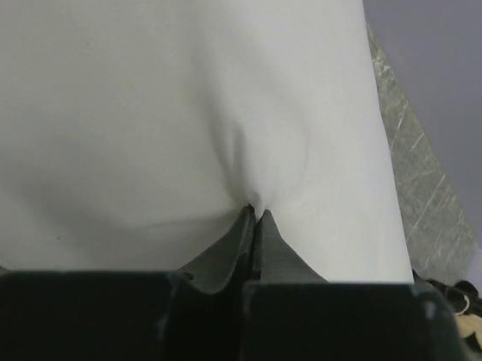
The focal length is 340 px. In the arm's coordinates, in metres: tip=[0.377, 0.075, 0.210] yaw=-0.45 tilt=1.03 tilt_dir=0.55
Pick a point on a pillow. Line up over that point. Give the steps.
Pillow: pixel (187, 88)
Spot straight below the gripper: (210, 204)
Error right in the picture ~ -0.009 m
Error up in the picture ~ 0.060 m
Picture right, in the arm's axes = (cos(yaw), sin(yaw)) = (cos(-0.45), sin(-0.45)) = (0.900, -0.435)
Picture up, in the arm's axes = (-sin(yaw), cos(yaw)) = (0.435, 0.900)
Move = error right * picture right + error up * picture up = -0.009 * (0.900, -0.435) + 0.060 * (0.435, 0.900) = (0.018, 0.058) m
Target = tip + move = (0.377, 0.075) + (0.018, 0.058) = (0.395, 0.133) m
Length of the move = sqrt(0.018**2 + 0.058**2) = 0.061 m
Already lined up (within 0.02 m)? 0.061 >= 0.02, so no
